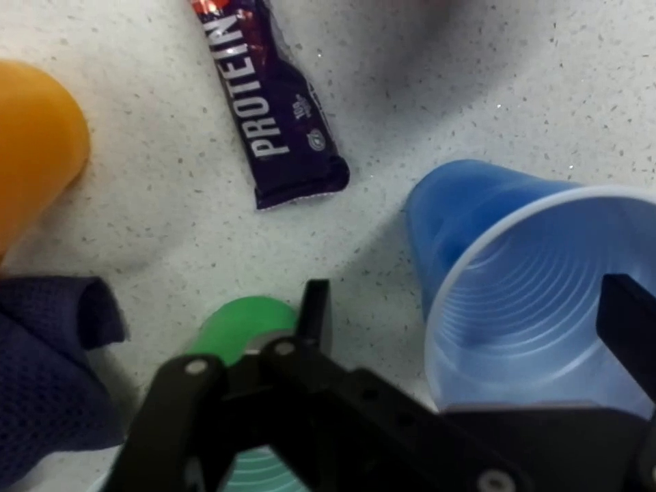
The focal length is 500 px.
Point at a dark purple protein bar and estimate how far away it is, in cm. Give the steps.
Pixel: (298, 166)
Edge pixels: (230, 106), (307, 82)
Apparent size = √((307 - 230)² + (106 - 82)²) = 81 px
Actual size ≈ 3.2 cm
Depth = focal length × actual size / apparent size = 500 × 3.2 / 81 = 19.8 cm
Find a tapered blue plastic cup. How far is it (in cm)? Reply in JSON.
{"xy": [520, 238], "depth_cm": 23.9}
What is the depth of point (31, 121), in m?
0.162
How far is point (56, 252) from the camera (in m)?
0.239
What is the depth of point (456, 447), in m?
0.077
